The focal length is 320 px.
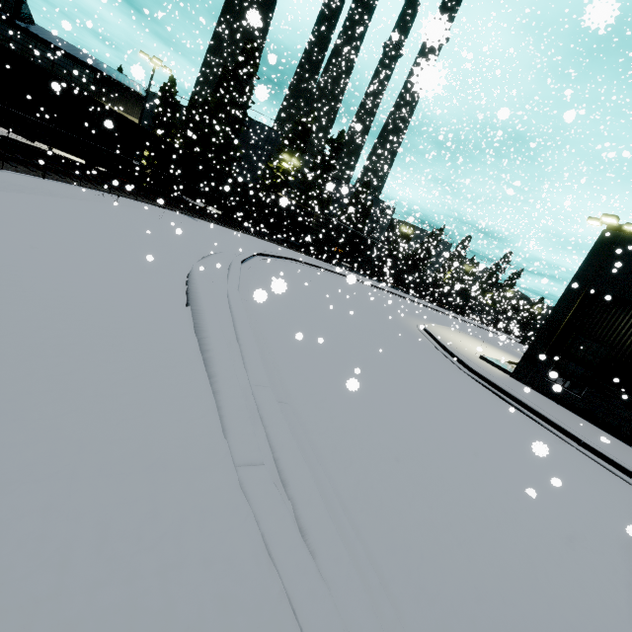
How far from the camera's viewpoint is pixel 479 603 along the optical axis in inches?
122

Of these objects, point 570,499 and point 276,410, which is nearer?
point 276,410

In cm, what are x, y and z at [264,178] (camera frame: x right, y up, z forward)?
(-708, 1881, 4316)

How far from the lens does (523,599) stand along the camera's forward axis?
3.38 metres

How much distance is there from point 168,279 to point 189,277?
85 cm

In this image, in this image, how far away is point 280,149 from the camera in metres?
39.9

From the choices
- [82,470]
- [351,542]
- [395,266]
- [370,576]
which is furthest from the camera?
[395,266]

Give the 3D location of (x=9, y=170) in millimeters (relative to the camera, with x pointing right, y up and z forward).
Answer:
(-11295, 5366, 11641)

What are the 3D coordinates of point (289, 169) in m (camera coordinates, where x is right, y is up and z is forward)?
(-3.56, 19.93, 42.94)

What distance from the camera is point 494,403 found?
10594 millimetres

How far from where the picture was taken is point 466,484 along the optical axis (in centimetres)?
506

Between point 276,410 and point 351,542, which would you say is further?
point 276,410

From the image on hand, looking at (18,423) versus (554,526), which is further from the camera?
(554,526)

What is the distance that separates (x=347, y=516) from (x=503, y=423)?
7501 mm

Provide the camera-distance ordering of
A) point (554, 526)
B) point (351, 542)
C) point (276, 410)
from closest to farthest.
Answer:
point (351, 542), point (276, 410), point (554, 526)

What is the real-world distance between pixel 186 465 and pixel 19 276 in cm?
411

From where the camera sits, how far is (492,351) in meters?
23.4

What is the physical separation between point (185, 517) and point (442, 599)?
2524 mm

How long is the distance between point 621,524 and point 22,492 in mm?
9280

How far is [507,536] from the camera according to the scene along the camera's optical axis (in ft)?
14.0

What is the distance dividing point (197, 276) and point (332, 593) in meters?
7.71

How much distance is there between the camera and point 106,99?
28828 mm

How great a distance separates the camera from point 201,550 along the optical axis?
221 centimetres
